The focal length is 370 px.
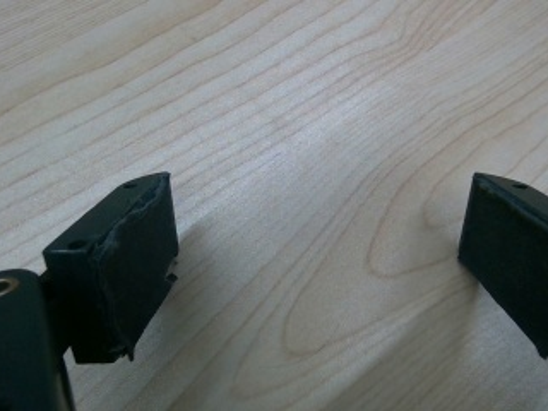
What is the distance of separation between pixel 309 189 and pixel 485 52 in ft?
0.277

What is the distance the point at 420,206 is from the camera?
105 mm

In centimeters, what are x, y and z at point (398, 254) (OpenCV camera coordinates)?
(3.4, 1.3, 9.9)

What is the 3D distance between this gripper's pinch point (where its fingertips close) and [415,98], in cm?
5.0

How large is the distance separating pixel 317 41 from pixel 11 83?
0.348 ft

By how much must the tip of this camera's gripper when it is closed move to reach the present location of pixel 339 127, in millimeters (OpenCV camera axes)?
(5, -27, 6)

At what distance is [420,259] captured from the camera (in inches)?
3.87

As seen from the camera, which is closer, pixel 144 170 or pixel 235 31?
pixel 144 170

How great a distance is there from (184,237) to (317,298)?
0.040 meters

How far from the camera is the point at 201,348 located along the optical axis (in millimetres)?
92

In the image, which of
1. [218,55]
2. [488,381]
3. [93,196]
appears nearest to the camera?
[488,381]

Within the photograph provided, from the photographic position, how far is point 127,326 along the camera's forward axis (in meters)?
0.066

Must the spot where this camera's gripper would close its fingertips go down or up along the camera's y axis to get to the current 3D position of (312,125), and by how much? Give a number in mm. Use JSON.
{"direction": "up", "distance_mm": 27}

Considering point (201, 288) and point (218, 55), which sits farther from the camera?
point (218, 55)

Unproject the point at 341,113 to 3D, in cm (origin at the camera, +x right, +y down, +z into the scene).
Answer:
(2.2, -3.0, 11.9)

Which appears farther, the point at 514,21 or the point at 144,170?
the point at 514,21

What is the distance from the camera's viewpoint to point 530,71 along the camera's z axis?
0.124m

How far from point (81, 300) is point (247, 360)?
0.146 ft

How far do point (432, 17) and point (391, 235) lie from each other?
0.090 m

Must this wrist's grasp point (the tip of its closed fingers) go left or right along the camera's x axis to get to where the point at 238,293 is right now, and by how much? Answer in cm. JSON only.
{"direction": "left", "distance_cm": 2.5}

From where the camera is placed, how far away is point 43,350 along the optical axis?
0.156 ft

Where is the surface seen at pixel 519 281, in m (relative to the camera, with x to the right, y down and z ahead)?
(0.043, 0.013, 0.063)

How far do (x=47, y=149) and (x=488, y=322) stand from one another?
13.5 cm

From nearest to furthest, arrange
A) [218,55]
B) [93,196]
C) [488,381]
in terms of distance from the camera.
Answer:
[488,381] < [93,196] < [218,55]

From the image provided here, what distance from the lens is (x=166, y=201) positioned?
0.278ft

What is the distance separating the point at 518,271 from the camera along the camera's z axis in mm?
63

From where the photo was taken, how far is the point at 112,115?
122 mm
